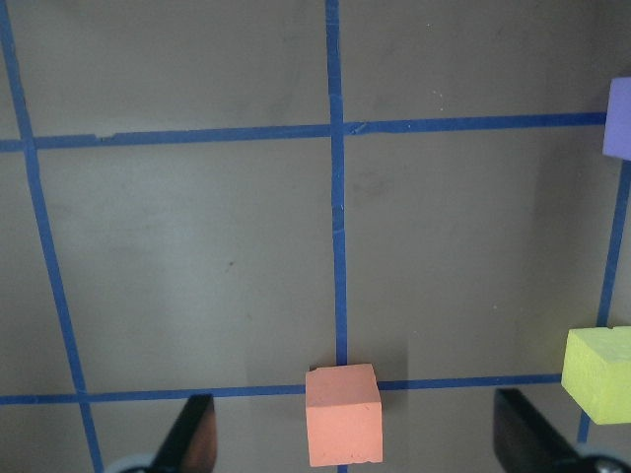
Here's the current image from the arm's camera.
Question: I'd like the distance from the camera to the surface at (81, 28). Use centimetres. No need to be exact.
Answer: 34 cm

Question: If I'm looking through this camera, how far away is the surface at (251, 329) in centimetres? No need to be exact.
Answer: 41 cm

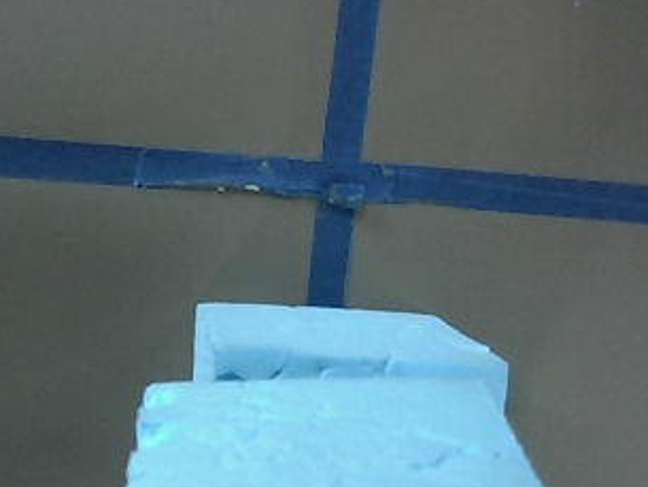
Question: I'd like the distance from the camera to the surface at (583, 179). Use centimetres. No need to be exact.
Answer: 26 cm

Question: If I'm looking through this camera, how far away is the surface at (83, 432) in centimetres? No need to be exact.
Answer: 25 cm

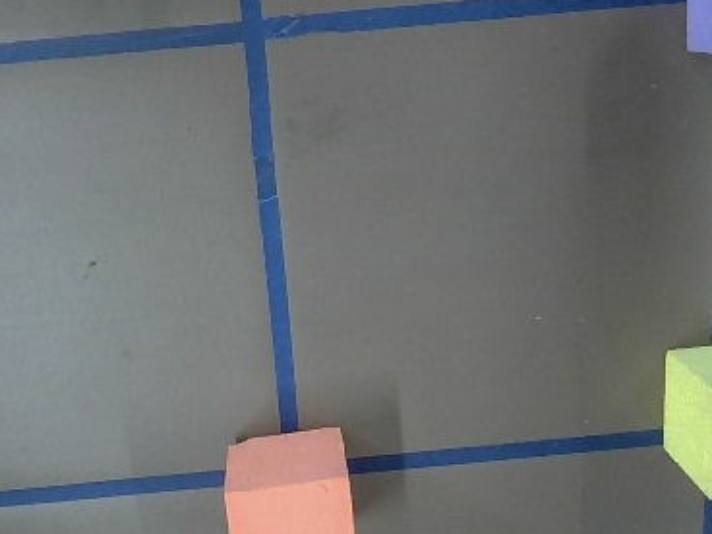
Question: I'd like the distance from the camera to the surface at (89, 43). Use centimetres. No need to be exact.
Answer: 43 cm

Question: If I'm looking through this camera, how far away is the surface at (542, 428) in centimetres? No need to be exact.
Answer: 51 cm

